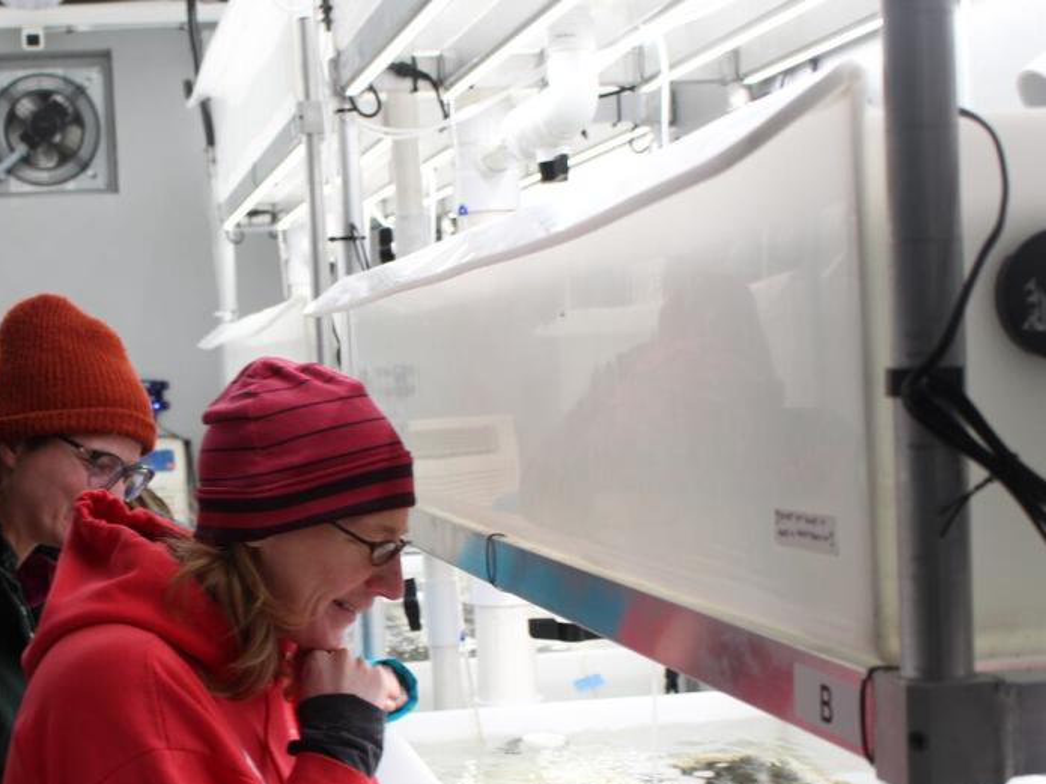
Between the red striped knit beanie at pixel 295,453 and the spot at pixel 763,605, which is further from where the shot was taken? The red striped knit beanie at pixel 295,453.
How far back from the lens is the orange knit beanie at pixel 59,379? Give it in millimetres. 2459 millimetres.
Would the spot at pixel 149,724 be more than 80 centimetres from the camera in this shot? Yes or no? Yes.
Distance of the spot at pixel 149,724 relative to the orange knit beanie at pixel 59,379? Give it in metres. 0.707 metres.
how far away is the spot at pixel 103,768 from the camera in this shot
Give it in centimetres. 184.4 centimetres.
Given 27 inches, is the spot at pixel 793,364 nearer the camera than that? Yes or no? No.
